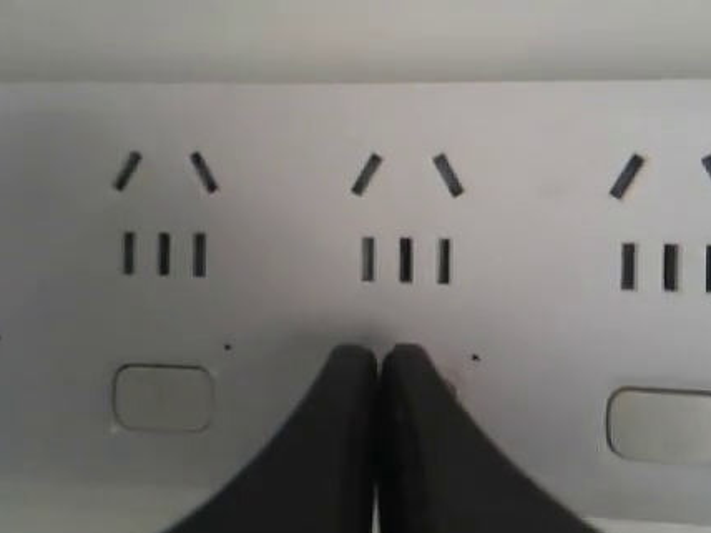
### Straight-line distance, the surface at (161, 132) to the surface at (665, 439)? Answer in mm. Reply in plain English.
About 98 mm, straight-line.

### If I'm looking through this camera, how far away is the switches at pixel (165, 399)? Answer in mm. Reply in plain English.
The depth is 145 mm.

### Along the viewing direction, how far away is the surface at (618, 145)? Answer in mm. Reply in plain English.
About 130 mm from the camera.

### what is distance of the surface at (256, 337) to the camera
Answer in mm. Reply in plain English.
142 mm, roughly.

### Find the depth of the surface at (665, 439). Answer in mm. Reply in plain English.
Around 131 mm.

### Is the gap between the camera and the surface at (231, 62) smaller than 70 mm?
no

### Does the camera see the surface at (161, 132) at a greater distance than the surface at (402, 362)?
yes

